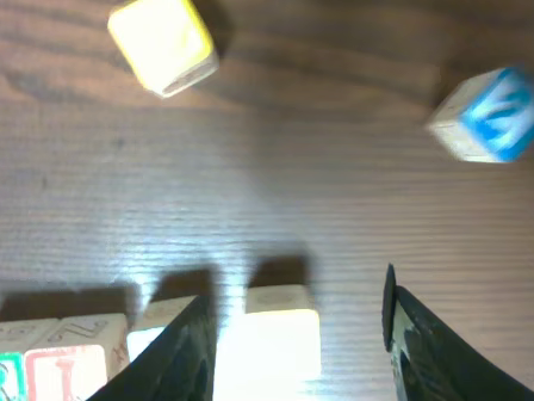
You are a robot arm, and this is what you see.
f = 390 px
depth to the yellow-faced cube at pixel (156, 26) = 0.14 m
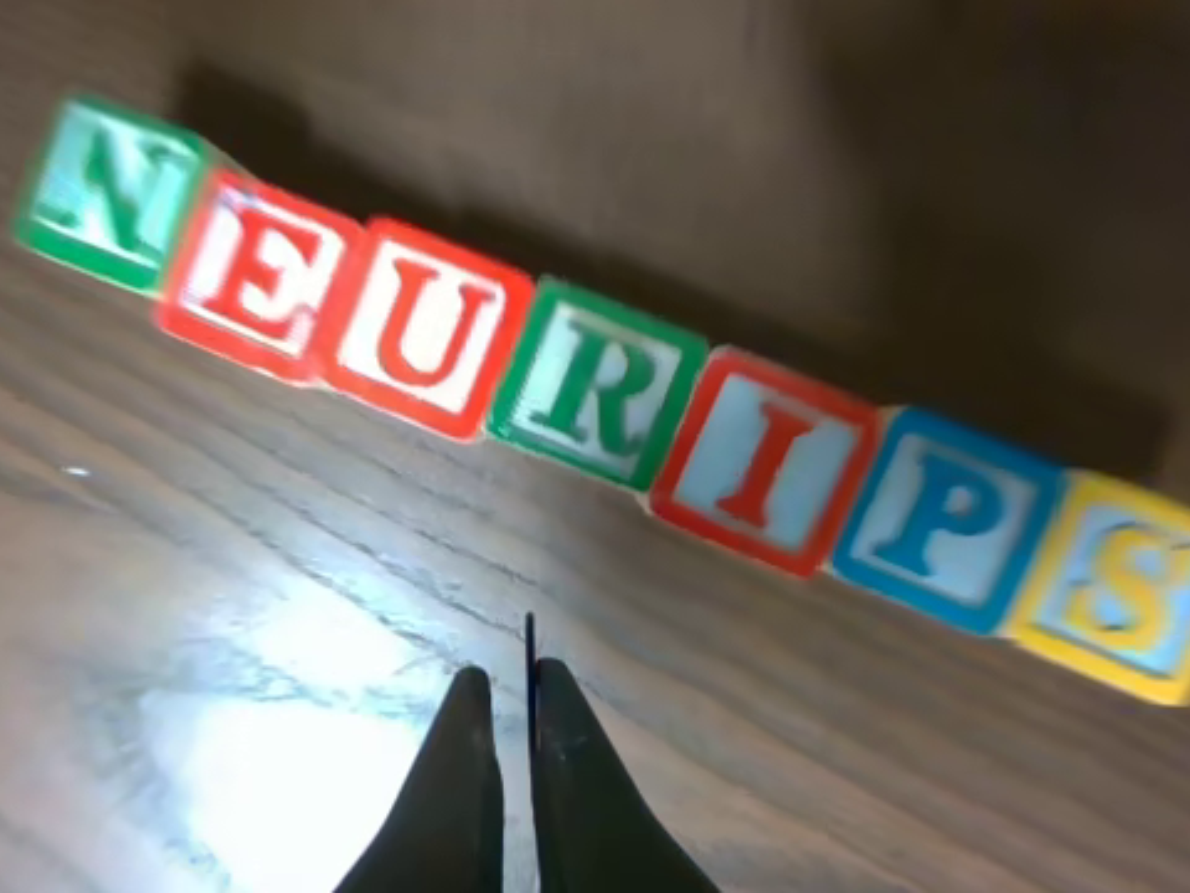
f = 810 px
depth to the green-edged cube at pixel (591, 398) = 0.13 m
